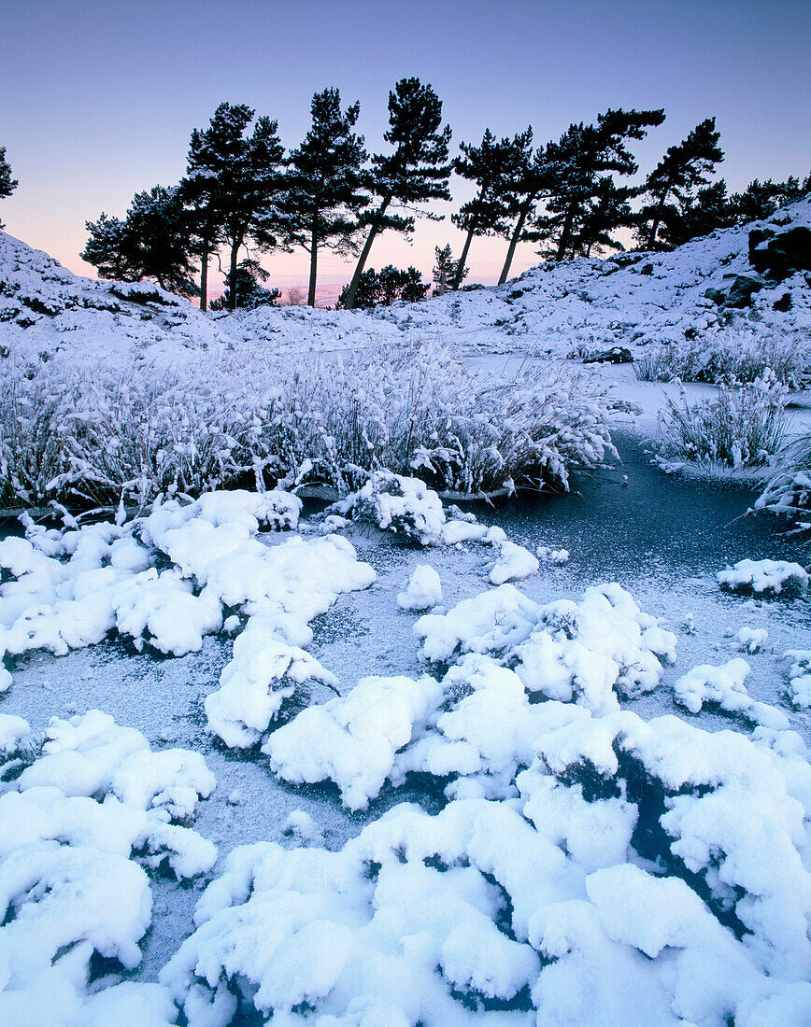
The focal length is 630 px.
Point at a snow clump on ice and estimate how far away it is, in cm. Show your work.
Position in the image: (558, 642)
Edges: (417, 624), (674, 658)
Size in pixels = √((674 - 417)² + (658 - 624)²) = 259 px
Real size ≈ 78.9 cm
Depth = focal length · real size / size in pixels = 630 · 78.9 / 259 = 191.9 cm
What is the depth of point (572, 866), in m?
1.403
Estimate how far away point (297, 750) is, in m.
1.675
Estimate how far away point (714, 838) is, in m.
1.361
